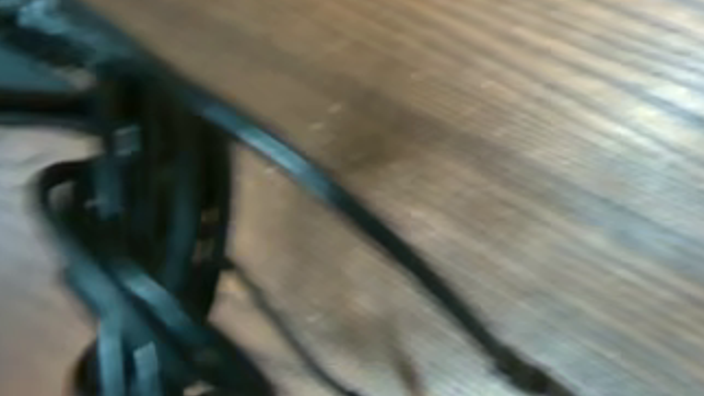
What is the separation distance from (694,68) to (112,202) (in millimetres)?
166

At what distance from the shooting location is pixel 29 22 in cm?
13.7

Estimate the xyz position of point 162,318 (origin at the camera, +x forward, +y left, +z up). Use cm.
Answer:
(12.6, 3.2, -2.1)

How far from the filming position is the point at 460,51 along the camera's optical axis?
9.44 inches

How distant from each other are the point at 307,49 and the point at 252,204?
6.5 cm

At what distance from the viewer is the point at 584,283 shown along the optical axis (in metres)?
0.22

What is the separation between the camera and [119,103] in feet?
0.45

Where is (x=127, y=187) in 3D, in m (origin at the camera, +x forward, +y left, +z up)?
(0.131, 0.040, 0.002)

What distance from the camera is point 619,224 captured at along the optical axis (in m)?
0.21

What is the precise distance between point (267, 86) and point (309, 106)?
0.070 feet

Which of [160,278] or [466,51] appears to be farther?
[466,51]

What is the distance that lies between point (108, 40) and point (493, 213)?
140 millimetres

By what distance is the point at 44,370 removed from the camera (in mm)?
355

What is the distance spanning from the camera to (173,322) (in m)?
0.13

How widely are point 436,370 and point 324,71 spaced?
0.12m

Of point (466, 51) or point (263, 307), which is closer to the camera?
point (466, 51)

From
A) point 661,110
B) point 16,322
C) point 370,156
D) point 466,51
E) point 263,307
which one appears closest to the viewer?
point 661,110

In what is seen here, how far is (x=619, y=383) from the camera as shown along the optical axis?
217 mm

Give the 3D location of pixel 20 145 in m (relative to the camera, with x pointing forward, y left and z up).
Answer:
(0.358, 0.161, 0.026)

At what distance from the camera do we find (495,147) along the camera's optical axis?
0.23m

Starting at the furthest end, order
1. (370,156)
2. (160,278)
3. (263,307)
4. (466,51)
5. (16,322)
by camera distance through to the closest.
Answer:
1. (16,322)
2. (263,307)
3. (370,156)
4. (466,51)
5. (160,278)

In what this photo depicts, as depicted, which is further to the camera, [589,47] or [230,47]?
[230,47]

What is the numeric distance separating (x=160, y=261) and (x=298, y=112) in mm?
153
